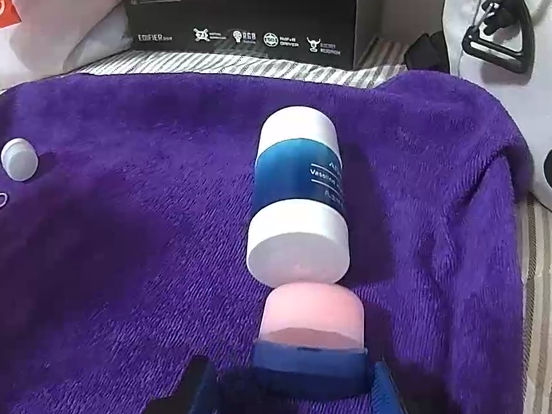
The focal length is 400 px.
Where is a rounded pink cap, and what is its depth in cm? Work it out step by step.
Position in the image: (323, 316)
Edges: (263, 310), (363, 319)
Span in the image = √((363 − 263)² + (319 − 310)²) = 100 px
True span ≈ 3.3 cm
Distance = focal length × true span / span in the image = 400 × 3.3 / 100 = 13.2 cm
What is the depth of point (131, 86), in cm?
20.4
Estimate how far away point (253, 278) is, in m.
0.154
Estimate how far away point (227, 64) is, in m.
0.280
